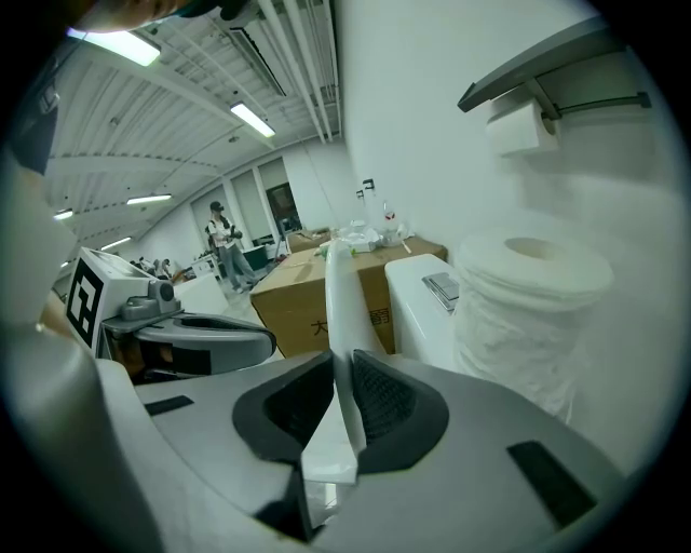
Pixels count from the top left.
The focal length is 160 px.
I need to know which is nearer the camera, the spot at pixel (315, 229) or the lid at (337, 312).
A) the spot at pixel (315, 229)
B) the lid at (337, 312)
B
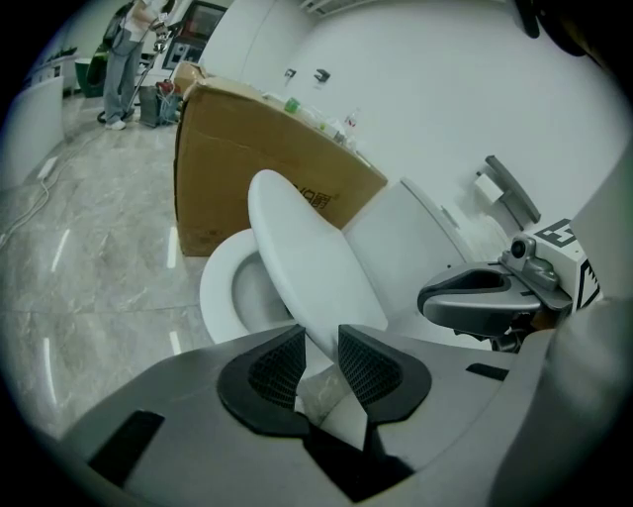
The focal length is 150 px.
I need to know which is nearer the camera, the spot at pixel (212, 130) or the spot at pixel (339, 151).
A) the spot at pixel (339, 151)
B) the spot at pixel (212, 130)
B
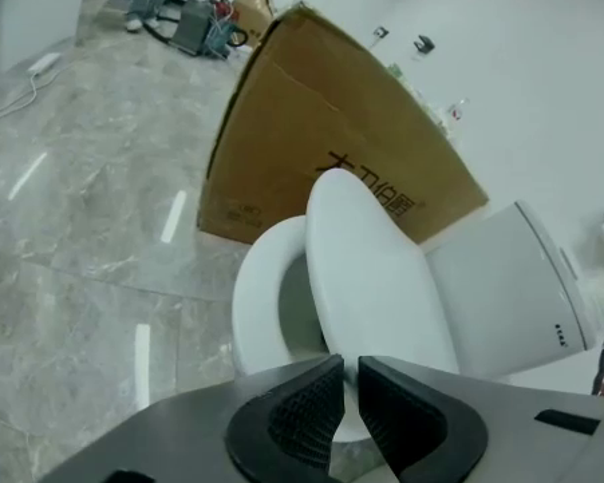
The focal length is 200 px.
I need to know which is nearer the camera, the cistern at (516, 293) or the spot at pixel (190, 229).
A) the cistern at (516, 293)
B) the spot at pixel (190, 229)
A
